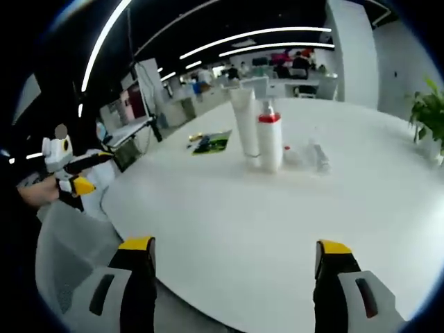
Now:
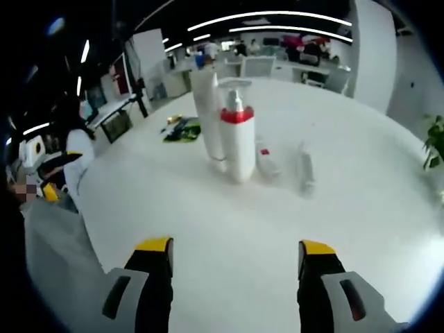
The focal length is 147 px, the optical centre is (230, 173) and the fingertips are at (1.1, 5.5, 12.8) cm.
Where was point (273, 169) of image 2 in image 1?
[297, 157]
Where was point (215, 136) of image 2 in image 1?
[252, 137]
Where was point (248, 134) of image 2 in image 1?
[278, 133]
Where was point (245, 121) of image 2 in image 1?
[276, 122]
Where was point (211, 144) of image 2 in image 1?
[249, 144]
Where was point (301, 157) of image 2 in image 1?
[314, 147]
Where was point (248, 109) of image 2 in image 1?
[277, 114]
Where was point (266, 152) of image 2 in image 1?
[288, 148]
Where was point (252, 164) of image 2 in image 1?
[280, 156]
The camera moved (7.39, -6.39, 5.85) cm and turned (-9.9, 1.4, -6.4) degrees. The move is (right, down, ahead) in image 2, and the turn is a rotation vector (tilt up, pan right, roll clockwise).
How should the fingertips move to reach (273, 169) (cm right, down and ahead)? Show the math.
Match in image 1: (297, 157)
Lens distortion: small
With the camera's turn undone = (297, 157) rotated by (9.9, -1.4, 6.4) degrees = (297, 139)
Disparity in y = 139 − 169 = -30 px
Pixels from centre = 139 − 173 = -34 px
Depth = (focal length × move down − pixels from centre × move ahead) / disparity = (147 × (-6.39) − (-34) × 5.85) / (-30) = (-939.33 − (-198.9)) / (-30) = -740.43 / (-30) = 24.7 cm
Right of the camera ≈ 7.4 cm
Down from the camera ≈ -0.9 cm
Offset = (right, down, depth) − fingertips = (7.4, -0.9, 24.7) − (1.1, 5.5, 12.8) = (6.3, -6.4, 11.9) cm
If I closed now, would that point be between the fingertips? no
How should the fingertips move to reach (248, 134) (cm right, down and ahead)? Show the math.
Match in image 1: (278, 133)
Lens distortion: too large to triangulate
Depth ≈ 19.4 cm
Right of the camera ≈ 2.4 cm
Down from the camera ≈ -5.3 cm
Offset = (right, down, depth) − fingertips = (2.4, -5.3, 19.4) − (1.1, 5.5, 12.8) = (1.3, -10.8, 6.6) cm
If I closed now, would that point be between the fingertips? no
